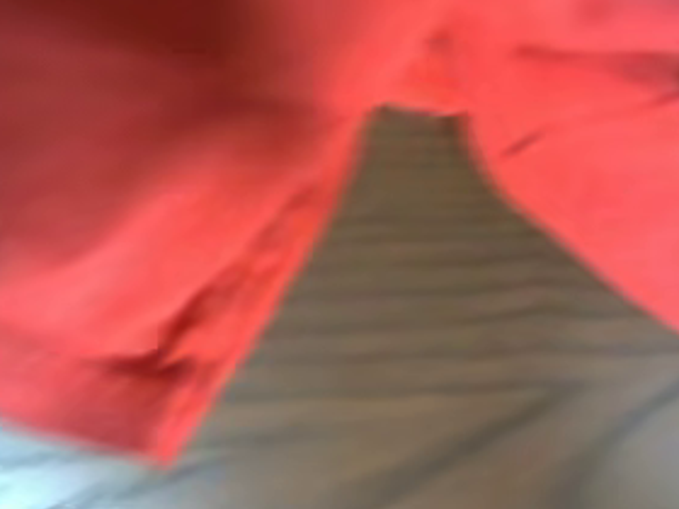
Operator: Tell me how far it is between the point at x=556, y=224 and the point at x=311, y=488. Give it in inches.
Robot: 3.8
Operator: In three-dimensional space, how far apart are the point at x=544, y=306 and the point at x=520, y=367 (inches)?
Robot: 0.7
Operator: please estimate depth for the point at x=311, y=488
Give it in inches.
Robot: 7.8
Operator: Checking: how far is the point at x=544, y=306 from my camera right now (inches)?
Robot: 8.9
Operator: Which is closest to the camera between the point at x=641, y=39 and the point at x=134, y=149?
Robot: point at x=134, y=149
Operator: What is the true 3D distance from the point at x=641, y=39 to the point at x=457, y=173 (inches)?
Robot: 2.3
